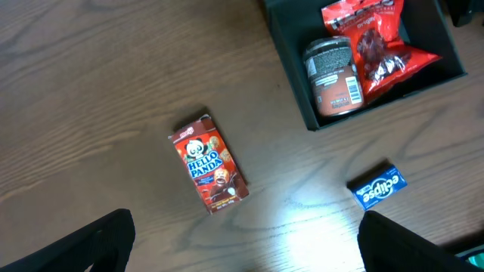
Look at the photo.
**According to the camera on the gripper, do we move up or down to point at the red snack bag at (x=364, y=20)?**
up

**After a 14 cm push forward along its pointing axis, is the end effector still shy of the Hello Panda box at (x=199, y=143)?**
yep

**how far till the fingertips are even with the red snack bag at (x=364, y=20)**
roughly 32.1 cm

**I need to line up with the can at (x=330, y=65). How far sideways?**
right by 11.8 cm

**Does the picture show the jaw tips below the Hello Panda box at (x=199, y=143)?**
yep

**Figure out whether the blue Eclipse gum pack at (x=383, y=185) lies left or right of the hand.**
right

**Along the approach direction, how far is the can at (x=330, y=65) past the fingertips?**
roughly 27.1 cm

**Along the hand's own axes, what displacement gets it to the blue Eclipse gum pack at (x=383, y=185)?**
right by 21.7 cm; down by 16.2 cm; forward by 23.4 cm

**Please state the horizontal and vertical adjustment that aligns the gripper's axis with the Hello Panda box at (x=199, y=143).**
left by 6.9 cm; down by 10.8 cm

